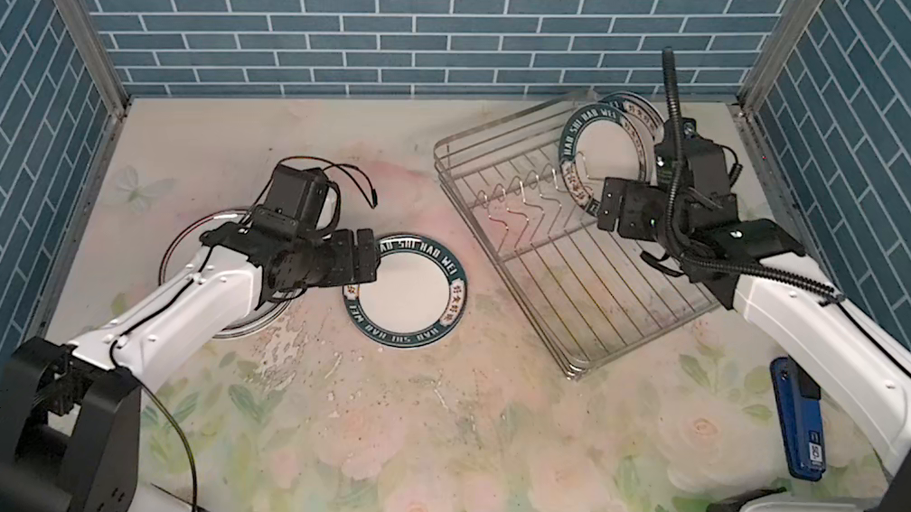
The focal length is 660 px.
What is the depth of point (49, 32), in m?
1.055
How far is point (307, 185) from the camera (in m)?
0.707
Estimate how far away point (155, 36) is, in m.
1.166
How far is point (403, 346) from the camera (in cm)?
90.6
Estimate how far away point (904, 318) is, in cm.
89.3
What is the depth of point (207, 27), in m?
1.143
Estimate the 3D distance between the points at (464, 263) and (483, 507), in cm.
33.2
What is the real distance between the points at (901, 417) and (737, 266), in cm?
15.8
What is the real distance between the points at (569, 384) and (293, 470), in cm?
37.5
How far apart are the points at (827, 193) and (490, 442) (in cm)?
67.4
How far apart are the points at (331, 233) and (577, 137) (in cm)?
46.9
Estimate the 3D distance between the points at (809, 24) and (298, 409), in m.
1.011
